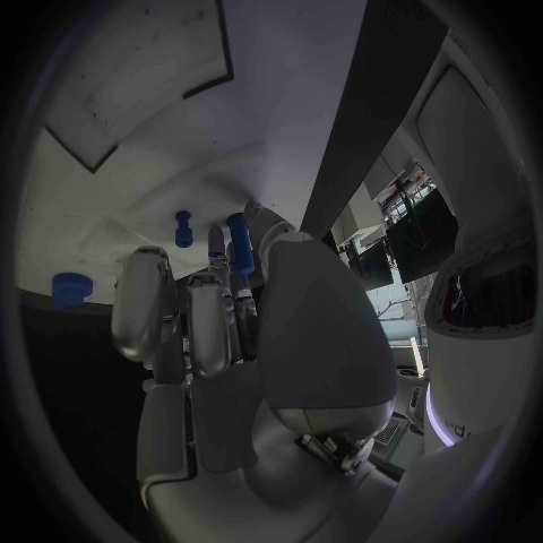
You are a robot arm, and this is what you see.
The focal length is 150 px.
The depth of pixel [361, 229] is 128.1 cm.
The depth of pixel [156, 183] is 7.7 cm.
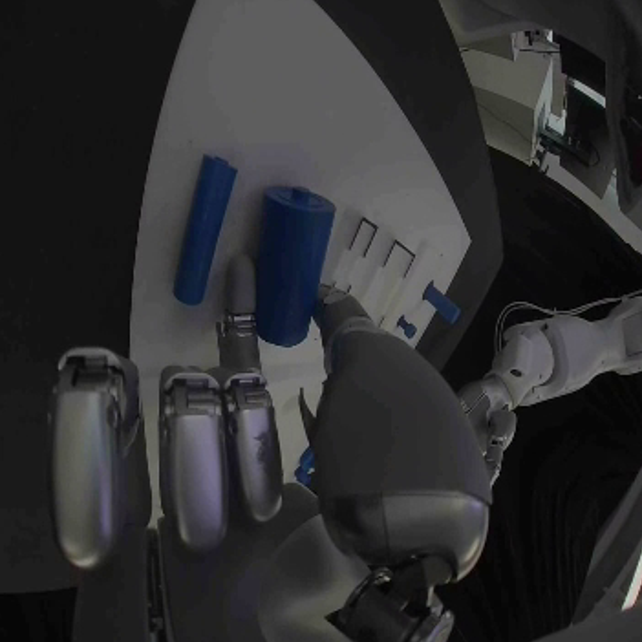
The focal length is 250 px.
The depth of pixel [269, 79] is 8.7 cm.
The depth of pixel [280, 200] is 10.0 cm.
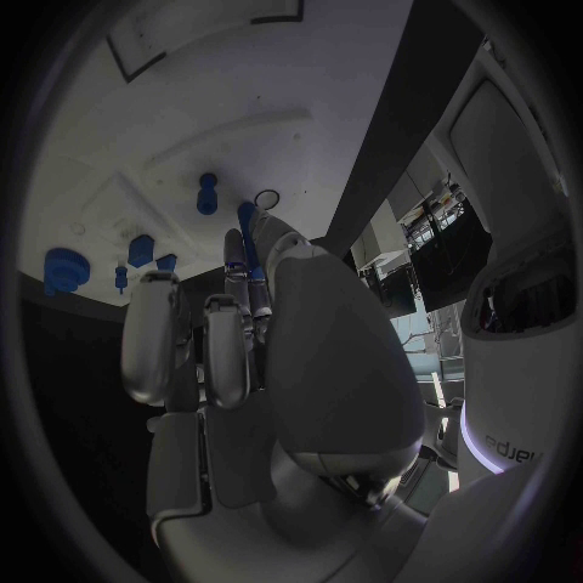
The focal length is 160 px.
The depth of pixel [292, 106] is 7.3 cm.
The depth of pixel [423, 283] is 88.5 cm.
